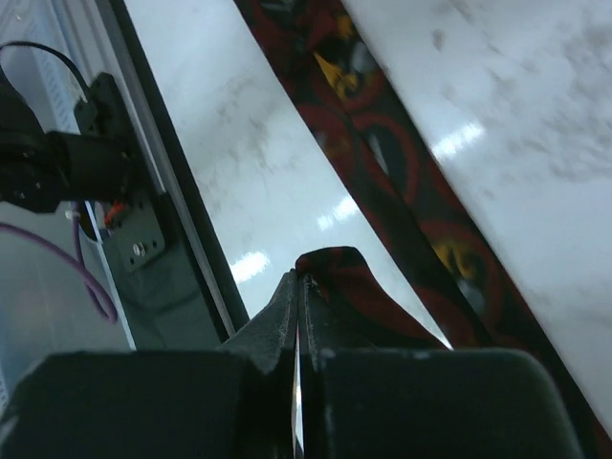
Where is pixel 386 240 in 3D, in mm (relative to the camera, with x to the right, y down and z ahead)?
(52, 6, 235)

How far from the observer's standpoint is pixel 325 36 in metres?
0.239

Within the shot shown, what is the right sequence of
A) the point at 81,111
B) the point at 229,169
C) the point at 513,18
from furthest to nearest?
the point at 81,111, the point at 229,169, the point at 513,18

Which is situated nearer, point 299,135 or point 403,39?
point 403,39

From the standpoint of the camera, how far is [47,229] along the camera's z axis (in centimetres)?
46.3

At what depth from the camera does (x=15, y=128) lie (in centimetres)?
26.6

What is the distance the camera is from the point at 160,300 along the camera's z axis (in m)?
0.358

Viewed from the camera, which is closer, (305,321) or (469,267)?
(305,321)

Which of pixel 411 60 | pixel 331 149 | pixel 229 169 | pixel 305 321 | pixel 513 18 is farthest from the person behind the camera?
pixel 229 169

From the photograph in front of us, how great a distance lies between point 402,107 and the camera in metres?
0.227

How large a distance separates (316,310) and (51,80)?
0.502 meters

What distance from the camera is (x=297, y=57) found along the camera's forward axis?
0.823 feet

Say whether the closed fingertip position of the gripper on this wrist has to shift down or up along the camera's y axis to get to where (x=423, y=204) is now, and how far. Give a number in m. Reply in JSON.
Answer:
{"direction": "up", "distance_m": 0.036}

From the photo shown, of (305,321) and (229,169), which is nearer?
(305,321)

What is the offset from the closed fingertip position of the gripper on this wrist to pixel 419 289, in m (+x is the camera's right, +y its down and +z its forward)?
(0.071, 0.015, 0.075)

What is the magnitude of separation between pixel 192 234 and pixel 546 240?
0.269 m

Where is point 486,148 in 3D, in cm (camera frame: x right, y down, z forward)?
(10.1, -4.5, 20.7)

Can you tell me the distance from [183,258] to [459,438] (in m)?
0.334

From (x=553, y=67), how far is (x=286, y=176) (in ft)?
0.565

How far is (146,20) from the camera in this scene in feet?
1.156

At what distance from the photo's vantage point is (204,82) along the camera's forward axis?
1.041 feet

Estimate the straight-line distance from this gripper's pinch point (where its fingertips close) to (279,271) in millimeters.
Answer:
140

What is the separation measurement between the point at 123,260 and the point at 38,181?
0.116m

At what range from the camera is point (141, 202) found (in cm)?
35.3

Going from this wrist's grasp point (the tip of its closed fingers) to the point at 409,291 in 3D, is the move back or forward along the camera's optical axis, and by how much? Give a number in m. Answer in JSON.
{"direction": "forward", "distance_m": 0.086}

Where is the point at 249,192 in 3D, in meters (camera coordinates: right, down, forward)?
(-0.044, -0.030, 0.299)

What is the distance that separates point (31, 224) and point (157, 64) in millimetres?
297
